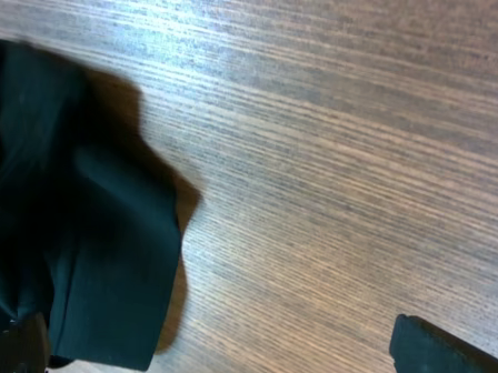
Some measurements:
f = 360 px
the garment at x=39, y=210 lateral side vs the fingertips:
Left.
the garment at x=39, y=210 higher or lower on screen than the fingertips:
Higher.
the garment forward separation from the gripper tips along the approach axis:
0.112 metres.
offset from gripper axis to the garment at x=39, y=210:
0.108 metres left, 0.020 metres down.
